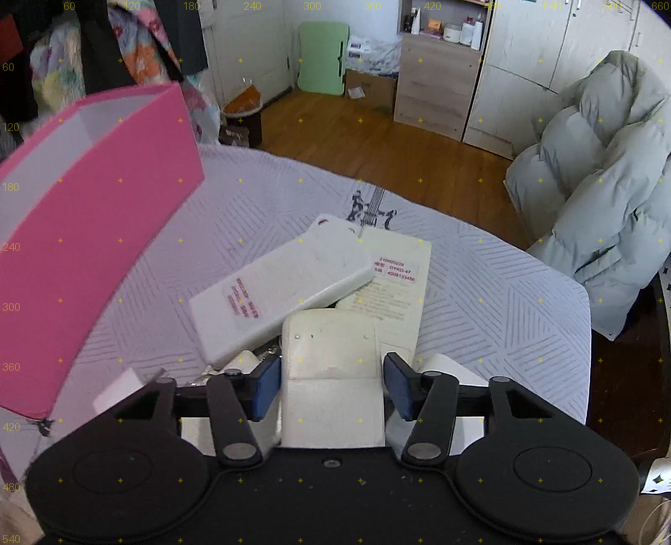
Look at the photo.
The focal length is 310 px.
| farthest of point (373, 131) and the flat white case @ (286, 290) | point (373, 131) |
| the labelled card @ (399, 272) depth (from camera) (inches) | 8.4 |
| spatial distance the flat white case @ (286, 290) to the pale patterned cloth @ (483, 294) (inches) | 5.9 |
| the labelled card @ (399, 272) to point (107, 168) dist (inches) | 8.8 |
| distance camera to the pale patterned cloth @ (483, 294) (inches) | 8.8 |
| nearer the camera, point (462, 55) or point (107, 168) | point (107, 168) |
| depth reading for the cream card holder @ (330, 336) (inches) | 5.9 |
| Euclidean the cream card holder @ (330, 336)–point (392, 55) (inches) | 82.1 |
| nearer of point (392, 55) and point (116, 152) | point (116, 152) |
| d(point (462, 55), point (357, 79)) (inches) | 30.4 |
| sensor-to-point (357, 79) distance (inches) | 69.5 |
